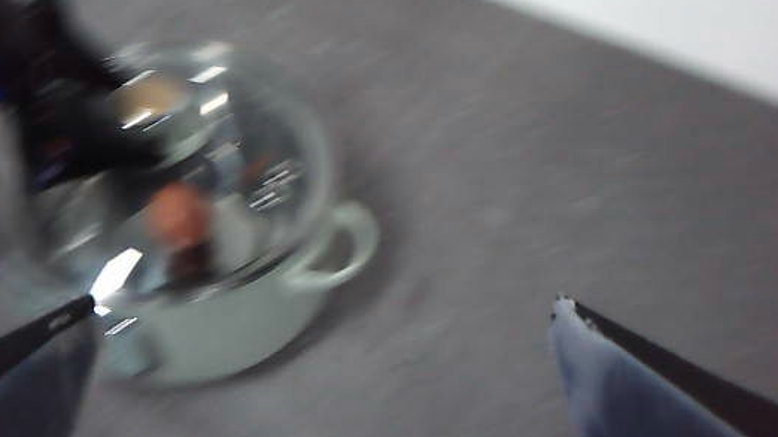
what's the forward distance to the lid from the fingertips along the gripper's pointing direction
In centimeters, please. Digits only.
41.0
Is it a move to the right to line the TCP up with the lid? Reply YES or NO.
NO
